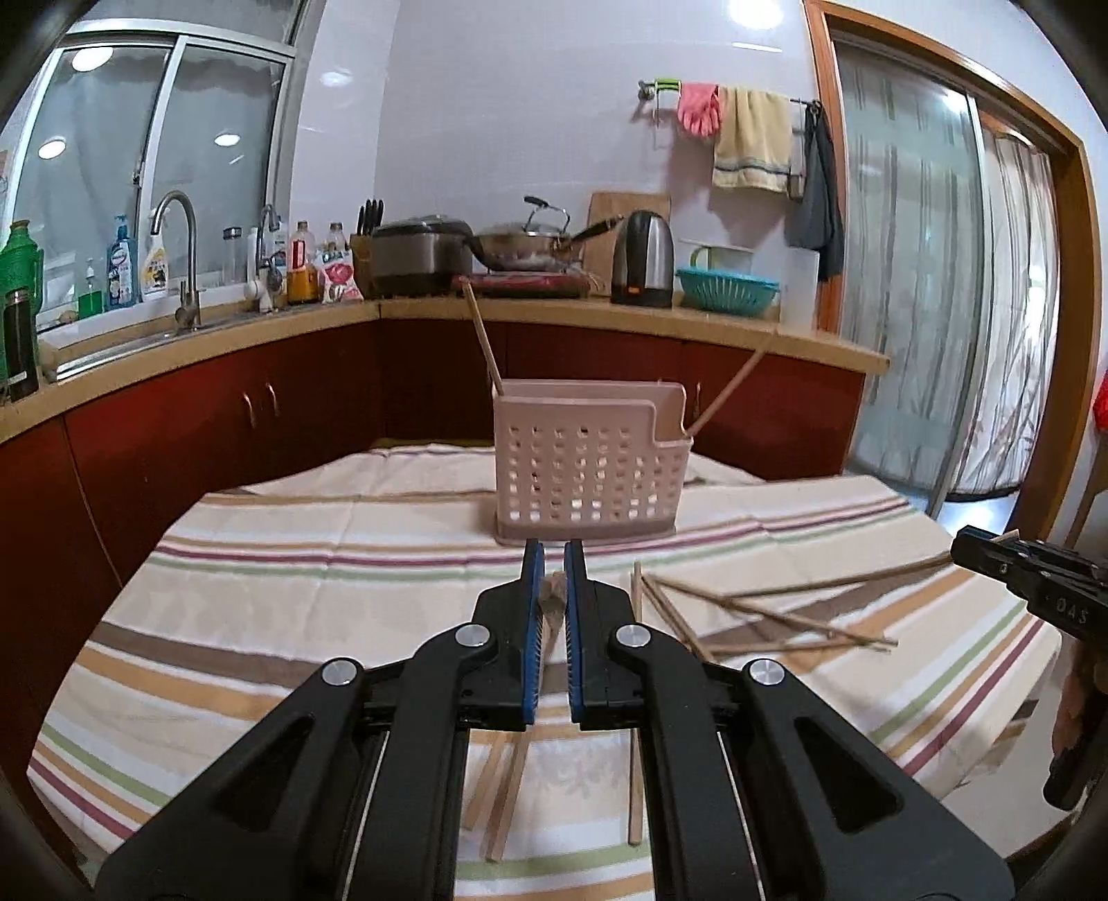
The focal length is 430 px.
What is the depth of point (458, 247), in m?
1.098
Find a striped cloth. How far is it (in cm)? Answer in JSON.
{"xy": [363, 555], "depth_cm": 36.6}
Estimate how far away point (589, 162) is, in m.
1.172
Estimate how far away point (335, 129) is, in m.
1.141
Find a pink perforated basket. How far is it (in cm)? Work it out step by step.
Position in the image: (590, 458)
Opposite edges: (495, 460), (687, 459)
Size in the image = √((687 - 495)² + (460 - 459)²) = 192 px
Physical size ≈ 17.8 cm
Distance from the camera = focal length × physical size / size in the image = 430 × 17.8 / 192 = 39.9 cm
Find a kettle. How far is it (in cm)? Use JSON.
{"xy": [644, 242], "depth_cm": 84.3}
